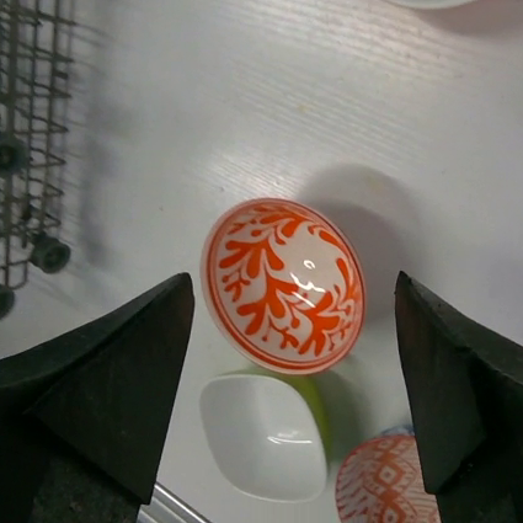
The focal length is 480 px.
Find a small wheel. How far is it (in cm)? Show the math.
Pixel: (1, 154)
Edge pixels: (1, 134), (1, 176)
Size in pixels = 176 − 134 = 42 px
True size ≈ 3.0 cm
Distance = focal length × true size ÷ size in pixels = 480 × 3.0 ÷ 42 = 34.3 cm
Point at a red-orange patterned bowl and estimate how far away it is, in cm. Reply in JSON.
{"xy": [283, 283], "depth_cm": 34.8}
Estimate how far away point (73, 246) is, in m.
0.458
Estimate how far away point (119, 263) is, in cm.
43.7
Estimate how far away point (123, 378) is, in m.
0.095
